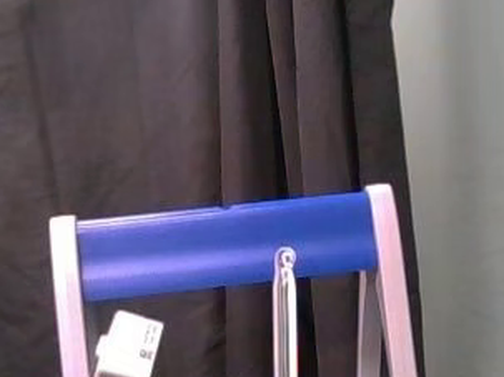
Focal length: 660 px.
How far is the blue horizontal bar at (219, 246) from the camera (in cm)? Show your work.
Physical size: about 25.6 cm
Opposite edges: (81, 262), (373, 229)
Apparent size = sqrt((373 - 81)^2 + (262 - 229)^2) = 294 px
Depth = focal length * physical size / apparent size = 660 * 25.6 / 294 = 57.5 cm
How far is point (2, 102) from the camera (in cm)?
123.8
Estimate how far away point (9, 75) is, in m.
1.228
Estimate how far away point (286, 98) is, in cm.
101.5
